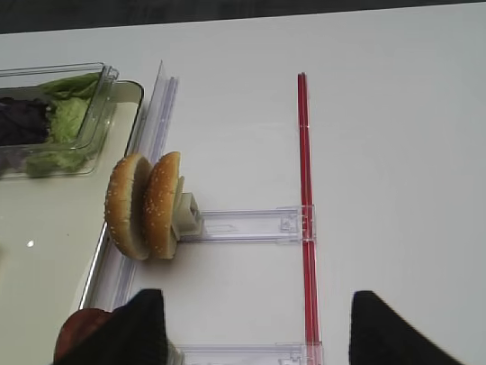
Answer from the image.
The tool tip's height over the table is 22.7 cm.
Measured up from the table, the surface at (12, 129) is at 2.4 cm.
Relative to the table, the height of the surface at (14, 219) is 0.0 cm.
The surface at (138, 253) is 4.3 cm above the table.
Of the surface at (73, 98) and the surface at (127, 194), the surface at (127, 194) is higher.
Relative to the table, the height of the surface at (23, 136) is 1.5 cm.
